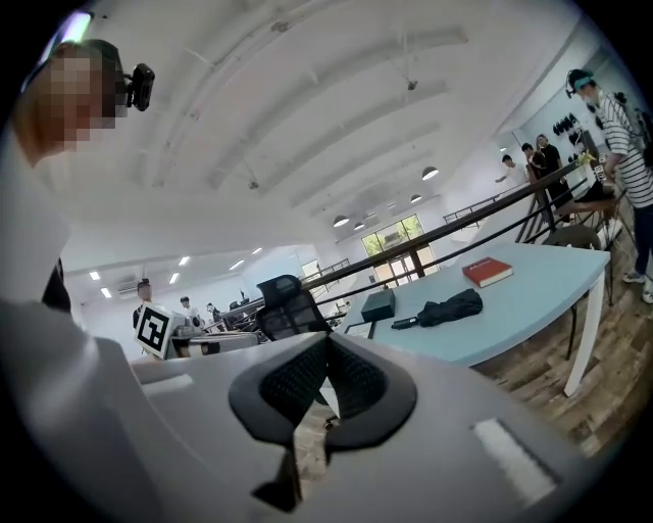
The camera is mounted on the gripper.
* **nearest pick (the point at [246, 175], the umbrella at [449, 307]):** The umbrella at [449, 307]
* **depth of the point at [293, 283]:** 1.1 metres
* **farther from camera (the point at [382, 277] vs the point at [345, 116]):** The point at [382, 277]
